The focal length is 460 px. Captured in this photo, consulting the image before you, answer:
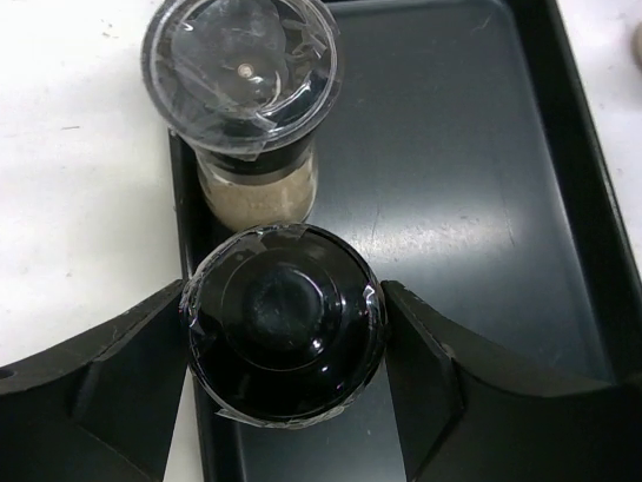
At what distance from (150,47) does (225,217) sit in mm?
112

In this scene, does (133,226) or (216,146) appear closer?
(216,146)

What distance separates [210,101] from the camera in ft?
0.44

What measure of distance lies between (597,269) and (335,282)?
21.4 centimetres

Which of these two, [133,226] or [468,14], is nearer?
[133,226]

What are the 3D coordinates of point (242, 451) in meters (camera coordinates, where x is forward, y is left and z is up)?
(0.237, 0.041, -0.110)

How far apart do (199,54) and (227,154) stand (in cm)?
3.2

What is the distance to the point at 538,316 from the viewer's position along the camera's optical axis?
268 mm

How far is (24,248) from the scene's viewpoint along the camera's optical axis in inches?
9.84

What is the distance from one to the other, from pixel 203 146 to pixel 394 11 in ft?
0.73

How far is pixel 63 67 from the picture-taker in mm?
274

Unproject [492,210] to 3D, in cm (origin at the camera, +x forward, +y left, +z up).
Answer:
(27.9, -10.3, 1.8)

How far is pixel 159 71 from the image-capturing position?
0.14 m

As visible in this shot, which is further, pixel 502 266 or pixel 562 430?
pixel 502 266

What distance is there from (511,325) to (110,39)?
0.978 ft

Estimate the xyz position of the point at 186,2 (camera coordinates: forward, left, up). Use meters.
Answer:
(0.142, 0.042, 0.075)

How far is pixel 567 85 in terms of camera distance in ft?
0.92

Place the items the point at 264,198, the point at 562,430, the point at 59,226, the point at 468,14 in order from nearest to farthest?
the point at 562,430, the point at 264,198, the point at 59,226, the point at 468,14

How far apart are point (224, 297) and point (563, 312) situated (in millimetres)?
223

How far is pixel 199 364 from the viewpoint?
121 millimetres

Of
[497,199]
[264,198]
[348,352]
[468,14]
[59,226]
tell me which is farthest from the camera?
[468,14]

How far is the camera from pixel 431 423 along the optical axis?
9.4cm

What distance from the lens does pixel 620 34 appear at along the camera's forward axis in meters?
0.31
